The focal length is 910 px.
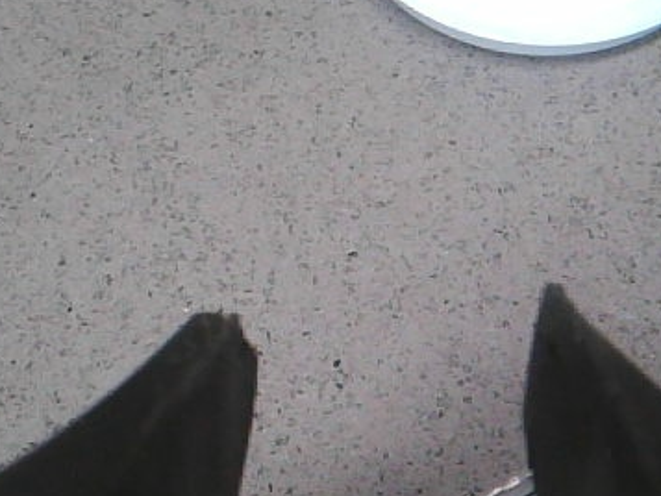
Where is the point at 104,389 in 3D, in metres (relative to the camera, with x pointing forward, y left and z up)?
(0.327, 0.078, -0.048)

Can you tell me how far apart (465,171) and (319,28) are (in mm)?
92

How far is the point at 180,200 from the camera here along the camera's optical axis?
1.163 feet

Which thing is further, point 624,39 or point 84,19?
point 84,19

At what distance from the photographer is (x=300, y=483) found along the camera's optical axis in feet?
1.01

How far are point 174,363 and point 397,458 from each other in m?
0.21

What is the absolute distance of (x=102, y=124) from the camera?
0.37 m

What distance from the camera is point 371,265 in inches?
13.23

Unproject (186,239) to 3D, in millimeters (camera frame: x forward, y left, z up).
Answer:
(347, 54, 3)

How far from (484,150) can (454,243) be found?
0.04 metres

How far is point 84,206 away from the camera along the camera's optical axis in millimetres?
357

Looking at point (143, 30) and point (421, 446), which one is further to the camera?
point (143, 30)

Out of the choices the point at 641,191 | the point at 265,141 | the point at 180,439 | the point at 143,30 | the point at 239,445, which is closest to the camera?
the point at 180,439

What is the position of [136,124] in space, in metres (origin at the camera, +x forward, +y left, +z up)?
(0.371, 0.078, 0.050)

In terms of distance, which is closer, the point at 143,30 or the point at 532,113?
the point at 532,113

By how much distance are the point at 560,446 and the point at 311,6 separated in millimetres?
307

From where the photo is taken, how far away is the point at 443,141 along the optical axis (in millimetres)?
354

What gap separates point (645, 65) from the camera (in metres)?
0.36

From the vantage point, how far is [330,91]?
0.37 m

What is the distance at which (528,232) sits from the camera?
0.34 metres

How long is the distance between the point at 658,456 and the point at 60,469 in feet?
0.18

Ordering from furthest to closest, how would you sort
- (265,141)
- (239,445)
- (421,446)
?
1. (265,141)
2. (421,446)
3. (239,445)

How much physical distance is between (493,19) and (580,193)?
8.5 centimetres
